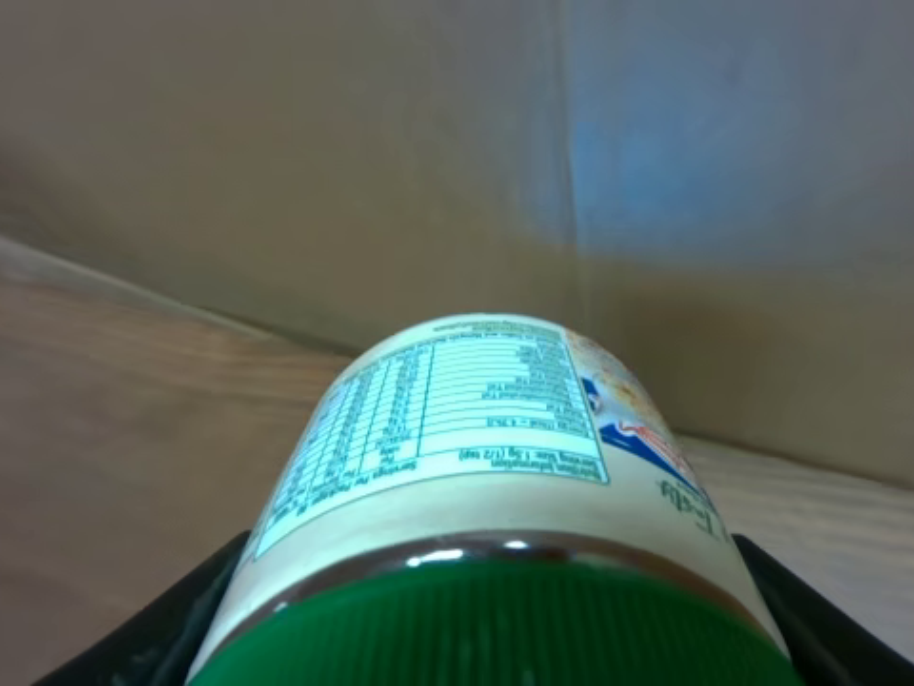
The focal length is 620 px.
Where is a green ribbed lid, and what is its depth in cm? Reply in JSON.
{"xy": [467, 622], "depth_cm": 5.5}
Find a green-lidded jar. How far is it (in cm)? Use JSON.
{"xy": [492, 545], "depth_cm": 6.2}
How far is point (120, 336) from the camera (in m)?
0.414
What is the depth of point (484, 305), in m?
0.296
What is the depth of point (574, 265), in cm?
24.9
